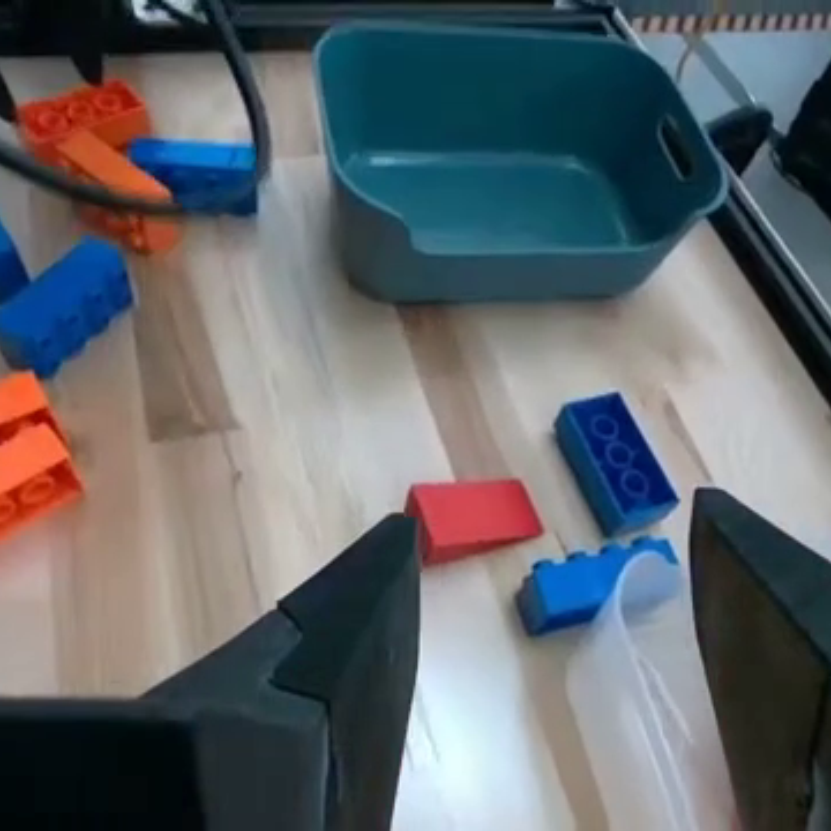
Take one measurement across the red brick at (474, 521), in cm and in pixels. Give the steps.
Actual size ~ 3.3 cm
Edges: (463, 480), (483, 552)
Size in the image = sqrt((483 - 463)**2 + (552 - 480)**2) = 75 px
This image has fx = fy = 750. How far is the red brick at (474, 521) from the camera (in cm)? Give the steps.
Distance = focal length * actual size / size in the image = 750 * 3.3 / 75 = 33.0 cm
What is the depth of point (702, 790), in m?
0.298
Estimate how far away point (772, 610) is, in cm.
8.0
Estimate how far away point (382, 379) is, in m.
0.379
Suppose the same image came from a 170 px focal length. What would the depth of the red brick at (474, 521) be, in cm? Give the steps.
Distance = focal length * actual size / size in the image = 170 * 3.3 / 75 = 7.5 cm
